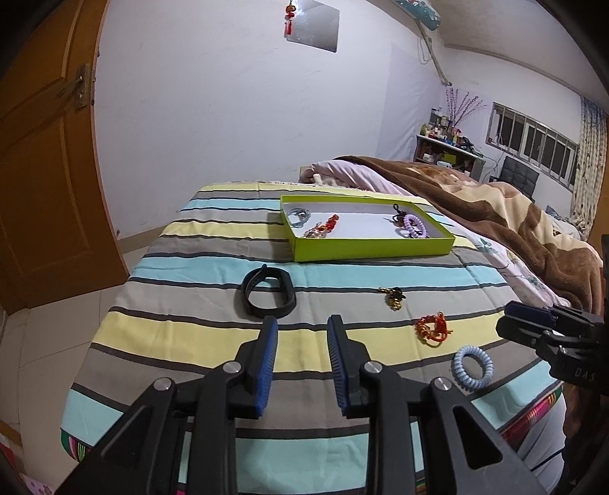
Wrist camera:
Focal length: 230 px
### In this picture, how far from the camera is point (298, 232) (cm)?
35.6 cm, roughly.

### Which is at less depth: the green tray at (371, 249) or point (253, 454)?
That would be point (253, 454).

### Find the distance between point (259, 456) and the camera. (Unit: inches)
Its depth is about 4.5 in.

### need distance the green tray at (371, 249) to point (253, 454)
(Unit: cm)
Best guess: 27.1 cm.

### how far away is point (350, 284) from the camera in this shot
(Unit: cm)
The depth is 27.3 cm.

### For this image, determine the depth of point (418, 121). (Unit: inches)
The camera is 76.8 in from point (418, 121).

